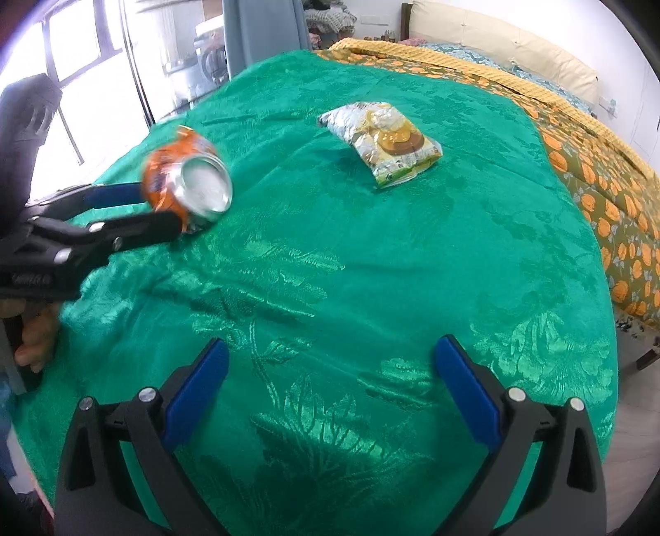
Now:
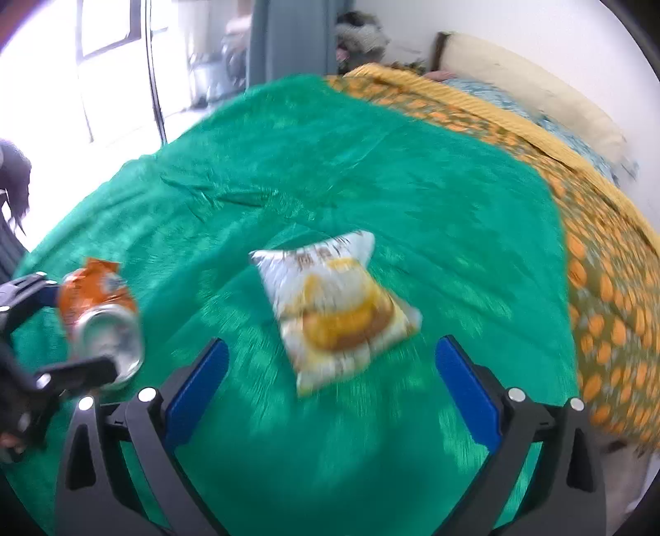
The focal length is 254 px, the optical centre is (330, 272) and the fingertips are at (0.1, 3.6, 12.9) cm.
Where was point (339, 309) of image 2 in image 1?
[390, 127]
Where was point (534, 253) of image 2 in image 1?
[515, 141]
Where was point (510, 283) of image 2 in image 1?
[500, 151]
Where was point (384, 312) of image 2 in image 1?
[418, 136]
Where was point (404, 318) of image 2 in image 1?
[432, 144]
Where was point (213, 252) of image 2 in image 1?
[276, 139]
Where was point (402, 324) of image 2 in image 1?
[431, 147]
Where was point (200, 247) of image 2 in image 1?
[263, 140]
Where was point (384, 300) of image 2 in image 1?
[415, 130]
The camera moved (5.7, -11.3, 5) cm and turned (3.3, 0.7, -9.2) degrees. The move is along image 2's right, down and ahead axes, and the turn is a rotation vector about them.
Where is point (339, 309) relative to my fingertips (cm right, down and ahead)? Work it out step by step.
In image 1: (390, 127)
Lens distortion: too large to triangulate
Estimated depth: about 12.3 cm
Right of the camera = (x - centre x) * depth / focal length = (339 - 330) * 12.3 / 254 = 0.4 cm
Down from the camera = (y - centre y) * depth / focal length = (309 - 272) * 12.3 / 254 = 1.8 cm
Offset = (right, down, depth) - fingertips = (0.4, 1.8, 12.3) - (0.1, 3.6, 12.9) = (0.3, -1.8, -0.6) cm
Is that point where the fingertips would close? no
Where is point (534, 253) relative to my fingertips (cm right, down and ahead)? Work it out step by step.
In image 1: (515, 141)
Lens distortion: too large to triangulate
Estimated depth: about 22.5 cm
Right of the camera: about 23.9 cm
Down from the camera: about -2.2 cm
Offset = (right, down, depth) - fingertips = (23.9, -2.2, 22.5) - (0.1, 3.6, 12.9) = (23.8, -5.8, 9.6) cm
Is that point where the fingertips would close? no
